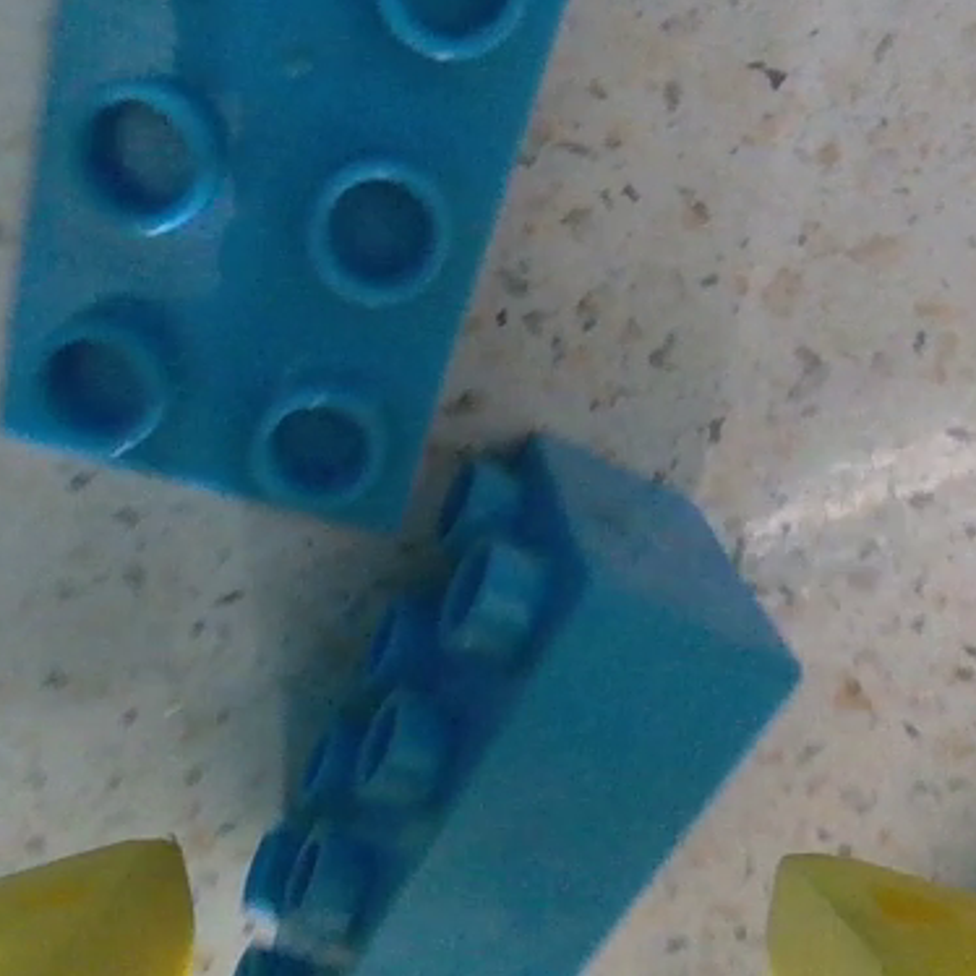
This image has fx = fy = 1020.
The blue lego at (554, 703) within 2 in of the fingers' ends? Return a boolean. true
